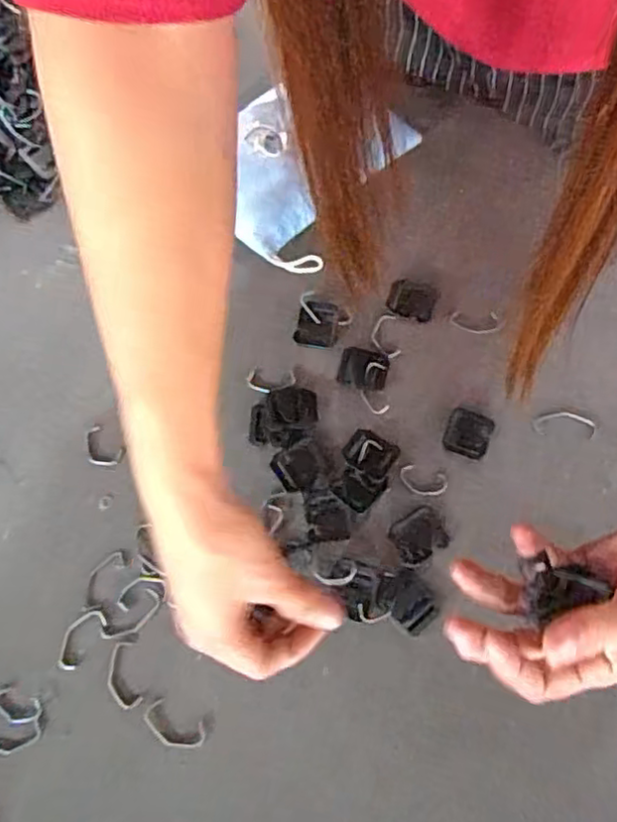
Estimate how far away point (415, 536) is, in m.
0.421
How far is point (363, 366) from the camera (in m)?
0.460
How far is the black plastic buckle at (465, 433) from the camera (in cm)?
44.8
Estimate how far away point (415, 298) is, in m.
0.482
